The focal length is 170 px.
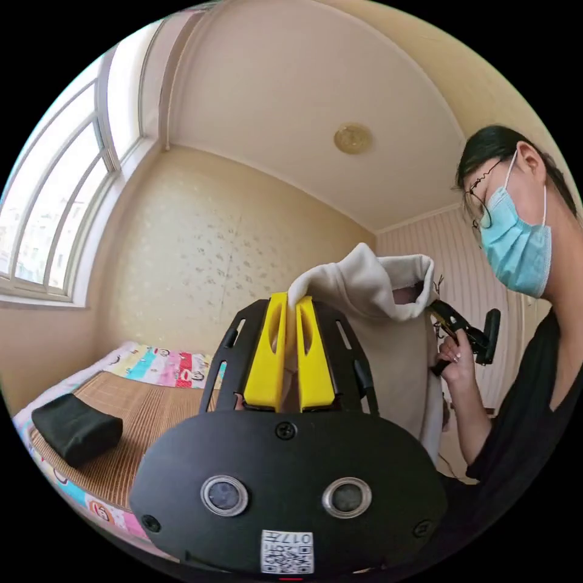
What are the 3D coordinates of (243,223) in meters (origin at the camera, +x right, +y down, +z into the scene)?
(-0.705, -1.040, 2.209)

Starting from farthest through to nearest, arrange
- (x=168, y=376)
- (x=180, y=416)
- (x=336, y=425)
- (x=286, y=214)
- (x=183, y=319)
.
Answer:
(x=286, y=214) → (x=183, y=319) → (x=168, y=376) → (x=180, y=416) → (x=336, y=425)

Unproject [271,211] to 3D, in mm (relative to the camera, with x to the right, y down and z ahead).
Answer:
(-347, -1330, 2433)

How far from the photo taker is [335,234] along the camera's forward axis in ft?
10.043

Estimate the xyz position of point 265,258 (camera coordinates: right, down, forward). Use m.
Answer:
(-0.404, -0.563, 2.360)

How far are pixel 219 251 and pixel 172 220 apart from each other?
2.533ft

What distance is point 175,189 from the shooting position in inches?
67.22

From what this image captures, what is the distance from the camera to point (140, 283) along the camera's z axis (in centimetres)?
152.9

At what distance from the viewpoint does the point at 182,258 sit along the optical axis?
180.3 cm

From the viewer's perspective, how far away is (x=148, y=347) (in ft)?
4.930

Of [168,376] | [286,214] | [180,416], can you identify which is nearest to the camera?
[180,416]

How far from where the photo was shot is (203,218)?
193.1 centimetres

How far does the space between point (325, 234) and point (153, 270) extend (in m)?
2.713

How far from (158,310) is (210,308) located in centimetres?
64.7

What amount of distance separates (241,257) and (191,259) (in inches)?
25.58

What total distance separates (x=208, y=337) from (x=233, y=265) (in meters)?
0.968

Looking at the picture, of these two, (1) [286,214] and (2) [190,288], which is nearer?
(2) [190,288]

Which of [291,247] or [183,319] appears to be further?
[291,247]

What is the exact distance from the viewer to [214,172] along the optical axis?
6.485 feet

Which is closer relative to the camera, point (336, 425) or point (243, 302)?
point (336, 425)

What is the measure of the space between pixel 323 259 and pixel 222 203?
1835 millimetres

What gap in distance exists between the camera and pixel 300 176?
246.0cm

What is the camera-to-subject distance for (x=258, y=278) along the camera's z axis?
7.527 feet
